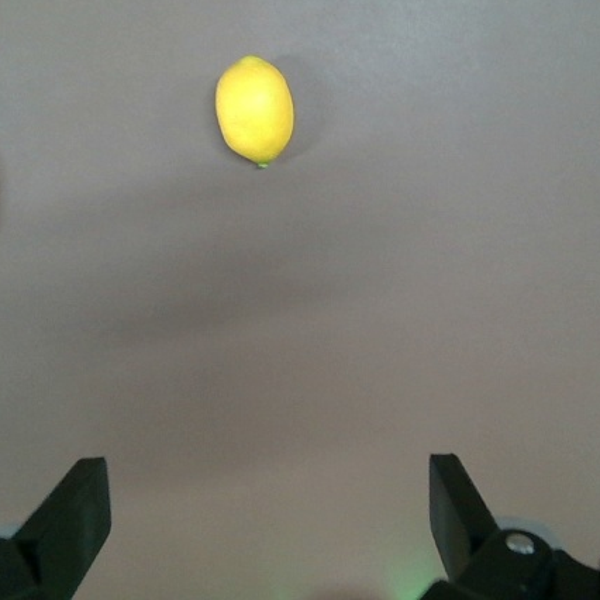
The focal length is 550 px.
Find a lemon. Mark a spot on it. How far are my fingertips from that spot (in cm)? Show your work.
Where the fingertips would meet: at (270, 462), depth ≈ 16.4 cm
Lemon: at (254, 103), depth ≈ 43.7 cm
Ahead = object depth − fingertip depth = 43.7 − 16.4 = 27.3 cm
Right of the fingertips ≈ -3.1 cm
Down from the fingertips ≈ -18.9 cm
Distance = √(ahead² + right² + down²) = √(27.3² + (-3.1)² + (-18.9)²) = 33.3 cm
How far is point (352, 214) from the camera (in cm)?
52.1
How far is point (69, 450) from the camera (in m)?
0.596
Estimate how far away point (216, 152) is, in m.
0.505
